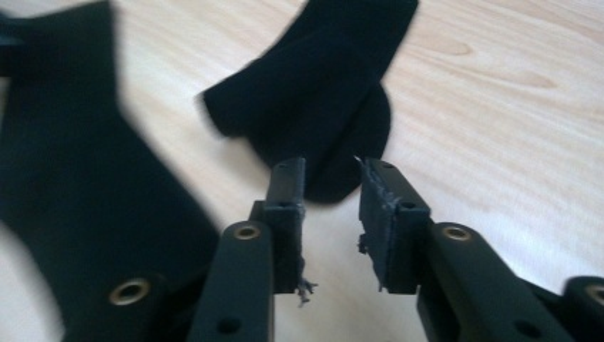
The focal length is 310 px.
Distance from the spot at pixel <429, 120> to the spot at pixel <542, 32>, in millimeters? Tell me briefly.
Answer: The distance is about 107 millimetres.
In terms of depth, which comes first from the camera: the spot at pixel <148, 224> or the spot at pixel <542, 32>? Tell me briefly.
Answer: The closer one is the spot at pixel <148, 224>.
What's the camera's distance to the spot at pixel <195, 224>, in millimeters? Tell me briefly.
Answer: It's roughly 150 millimetres from the lens.
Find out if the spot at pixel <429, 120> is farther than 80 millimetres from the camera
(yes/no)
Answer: Yes
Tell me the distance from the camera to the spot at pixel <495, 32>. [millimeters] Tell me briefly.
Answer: Looks like 200 millimetres.
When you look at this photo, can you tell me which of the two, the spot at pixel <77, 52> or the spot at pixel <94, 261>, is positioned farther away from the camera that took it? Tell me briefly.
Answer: The spot at pixel <77, 52>, by depth.
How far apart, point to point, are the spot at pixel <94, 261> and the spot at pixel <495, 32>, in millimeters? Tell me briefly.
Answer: I get 265 millimetres.
